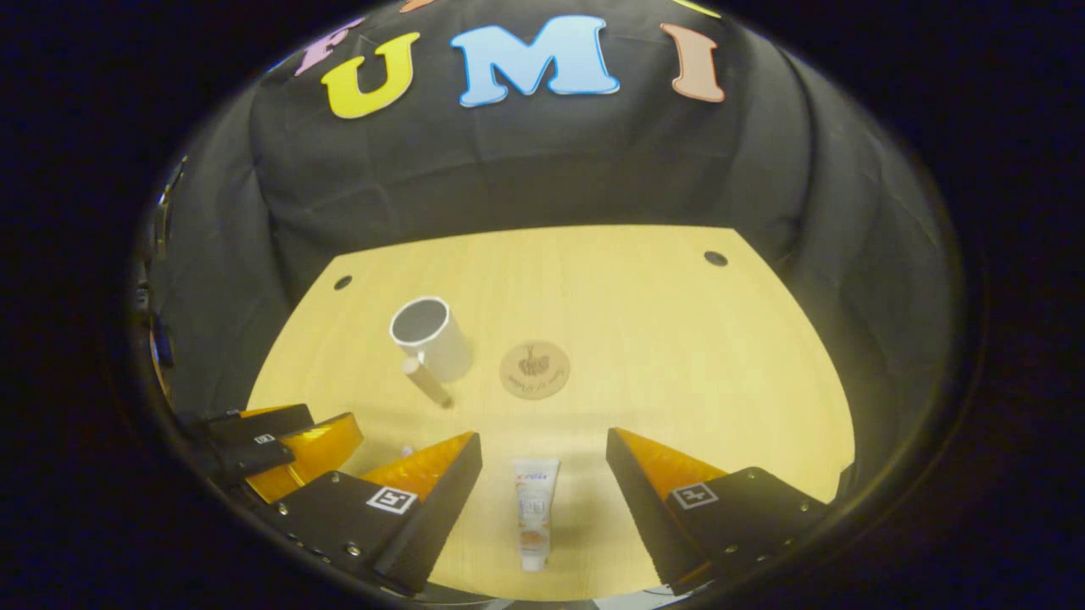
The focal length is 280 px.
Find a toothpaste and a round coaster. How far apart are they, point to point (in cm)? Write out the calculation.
Toothpaste: at (536, 471), depth ≈ 25.5 cm
Round coaster: at (532, 371), depth ≈ 35.2 cm
Difference in the image plane ≈ 10.7 cm
Depth difference = 35.2 − 25.5 = 9.7 cm
Straight-line distance = √(difference in the image plane² + depth difference²) = √(10.7² + 9.7²) = 14.4 cm
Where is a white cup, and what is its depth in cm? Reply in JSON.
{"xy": [427, 318], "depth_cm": 33.2}
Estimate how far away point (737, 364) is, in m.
0.304
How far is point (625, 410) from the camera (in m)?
0.300
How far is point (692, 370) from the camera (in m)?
0.317
